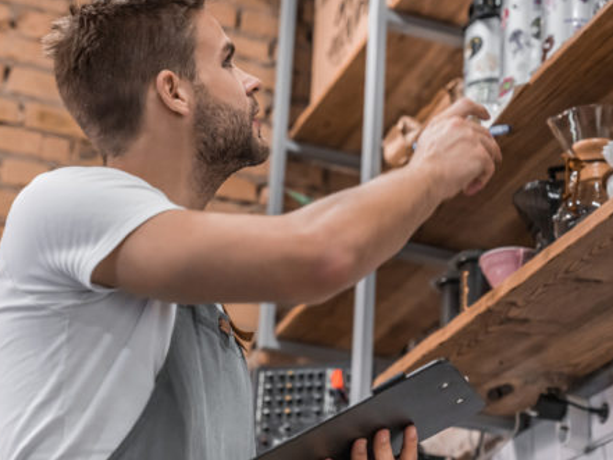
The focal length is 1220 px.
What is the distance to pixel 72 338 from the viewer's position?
1.30 metres

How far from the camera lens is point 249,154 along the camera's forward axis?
62.9 inches

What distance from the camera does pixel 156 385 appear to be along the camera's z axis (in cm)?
132

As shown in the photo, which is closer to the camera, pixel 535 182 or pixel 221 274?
pixel 221 274

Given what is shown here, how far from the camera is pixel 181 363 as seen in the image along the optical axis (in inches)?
52.7

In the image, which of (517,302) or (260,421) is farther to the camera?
(260,421)

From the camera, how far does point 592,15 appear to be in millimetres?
2198

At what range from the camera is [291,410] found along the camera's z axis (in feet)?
9.75

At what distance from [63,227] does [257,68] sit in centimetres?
278

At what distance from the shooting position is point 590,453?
8.02 ft

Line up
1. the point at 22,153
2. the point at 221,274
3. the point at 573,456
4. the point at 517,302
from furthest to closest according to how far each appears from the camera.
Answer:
the point at 22,153 → the point at 573,456 → the point at 517,302 → the point at 221,274

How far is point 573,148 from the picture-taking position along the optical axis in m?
2.11

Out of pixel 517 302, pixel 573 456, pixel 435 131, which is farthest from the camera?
pixel 573 456

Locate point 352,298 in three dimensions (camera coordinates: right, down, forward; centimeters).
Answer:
(12, 18, 330)

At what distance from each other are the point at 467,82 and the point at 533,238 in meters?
0.39

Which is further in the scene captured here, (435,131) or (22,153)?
(22,153)

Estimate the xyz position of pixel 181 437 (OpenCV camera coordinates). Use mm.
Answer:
(-134, 223, 1310)

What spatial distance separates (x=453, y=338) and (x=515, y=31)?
63cm

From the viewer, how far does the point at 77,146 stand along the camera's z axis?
12.1ft

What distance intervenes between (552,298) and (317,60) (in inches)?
72.1

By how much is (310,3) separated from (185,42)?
2.53m

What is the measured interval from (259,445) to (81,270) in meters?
1.83

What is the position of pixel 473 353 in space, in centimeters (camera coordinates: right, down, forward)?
(32, 24, 236)
